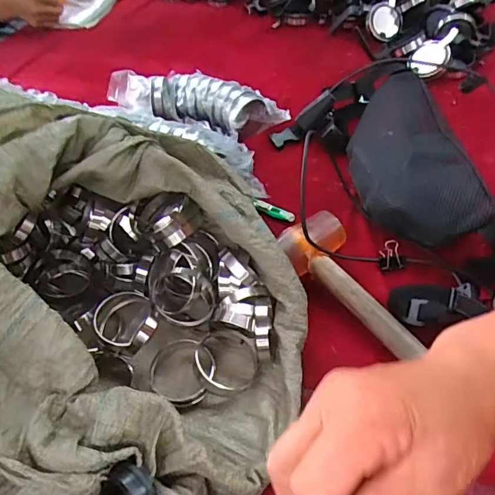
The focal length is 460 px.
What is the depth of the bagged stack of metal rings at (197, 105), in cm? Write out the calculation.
Edges: (112, 73), (288, 120)
True size ≈ 31.7 cm
Size in the image = √((288 - 112)² + (120 - 73)²) = 182 px
Depth = focal length × true size / size in the image = 460 × 31.7 / 182 = 80.1 cm
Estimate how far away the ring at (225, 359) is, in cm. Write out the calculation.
Edges: (223, 330), (223, 396)
True size ≈ 7.3 cm
Size in the image = 396 - 330 = 66 px
Depth = focal length × true size / size in the image = 460 × 7.3 / 66 = 50.9 cm
